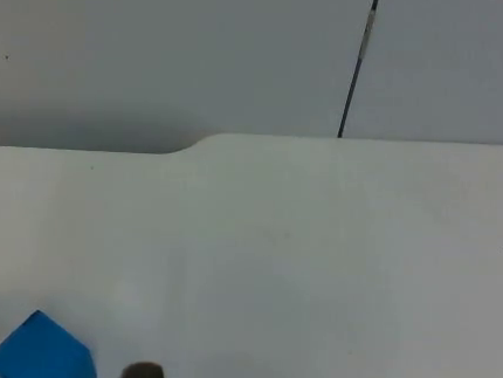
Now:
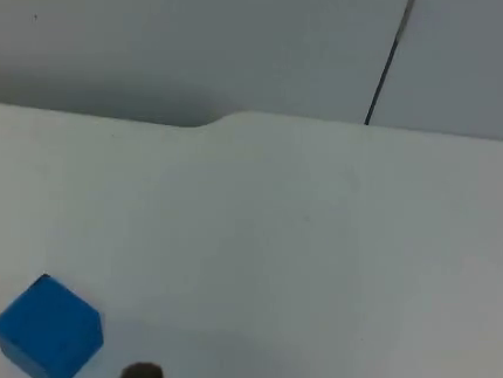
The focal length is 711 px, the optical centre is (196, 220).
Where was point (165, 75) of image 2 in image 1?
[139, 104]
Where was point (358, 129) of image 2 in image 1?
[332, 142]
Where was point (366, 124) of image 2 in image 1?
[339, 137]
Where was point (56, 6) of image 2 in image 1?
[27, 46]
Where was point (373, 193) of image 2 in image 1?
[351, 205]
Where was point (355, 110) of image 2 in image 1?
[325, 125]
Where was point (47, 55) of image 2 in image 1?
[22, 93]
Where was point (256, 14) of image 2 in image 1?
[223, 41]
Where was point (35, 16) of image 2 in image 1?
[8, 57]
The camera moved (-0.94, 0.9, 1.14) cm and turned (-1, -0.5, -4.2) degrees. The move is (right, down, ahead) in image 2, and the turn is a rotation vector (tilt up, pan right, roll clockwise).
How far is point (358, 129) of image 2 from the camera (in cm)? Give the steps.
Same point in image 1: (332, 142)
Lens distortion: small
With the camera's turn undone = (332, 142) rotated by (1, 0.5, 4.2) degrees = (345, 140)
Parallax in x = 345 - 358 = -13 px
Pixels from centre = 345 - 196 = 149 px
Depth = (focal length * move right - pixels from centre * move ahead) / parallax = (711 * (-0.94) - 149 * 1.14) / (-13) = (-668.34 - 169.86) / (-13) = -838.2 / (-13) = 64.5 cm
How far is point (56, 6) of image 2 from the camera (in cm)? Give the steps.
Same point in image 1: (27, 46)
Lens distortion: small
With the camera's turn undone = (27, 46) rotated by (1, 0.5, 4.2) degrees = (46, 21)
Parallax in y = 21 - 6 = 15 px
Pixels from centre = 21 - 220 = -199 px
Depth = (focal length * move down - pixels from centre * move ahead) / parallax = (711 * 0.9 - (-199) * 1.14) / 15 = (639.9 - (-226.86)) / 15 = 866.76 / 15 = 57.8 cm
